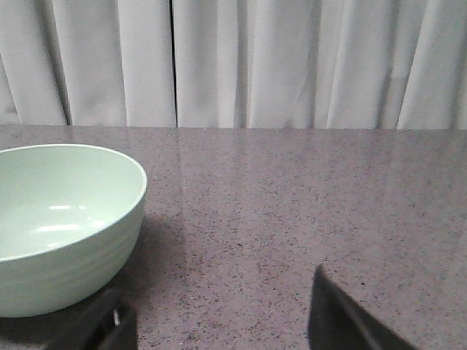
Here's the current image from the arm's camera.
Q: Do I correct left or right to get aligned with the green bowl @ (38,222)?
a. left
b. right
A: a
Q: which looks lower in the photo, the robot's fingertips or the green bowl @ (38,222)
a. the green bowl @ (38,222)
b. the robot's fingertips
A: b
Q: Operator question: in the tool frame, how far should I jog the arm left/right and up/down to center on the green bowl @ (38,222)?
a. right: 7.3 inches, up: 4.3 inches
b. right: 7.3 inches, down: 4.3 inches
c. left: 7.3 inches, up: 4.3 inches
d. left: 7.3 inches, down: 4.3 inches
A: d
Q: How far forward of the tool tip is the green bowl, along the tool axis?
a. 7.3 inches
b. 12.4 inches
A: b
